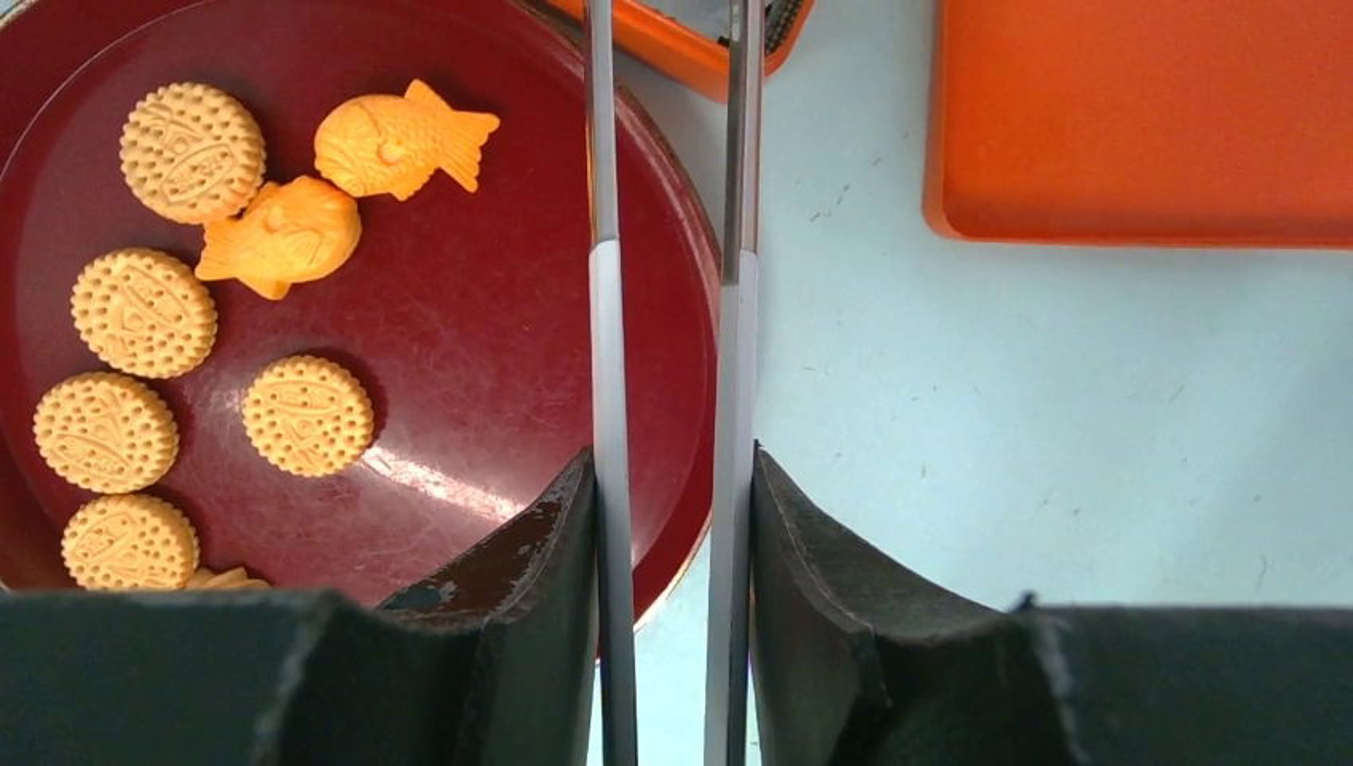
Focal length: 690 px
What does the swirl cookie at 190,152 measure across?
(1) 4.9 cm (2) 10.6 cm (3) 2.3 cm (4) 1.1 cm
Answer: 1
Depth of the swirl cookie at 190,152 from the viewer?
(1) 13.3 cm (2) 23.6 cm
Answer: 2
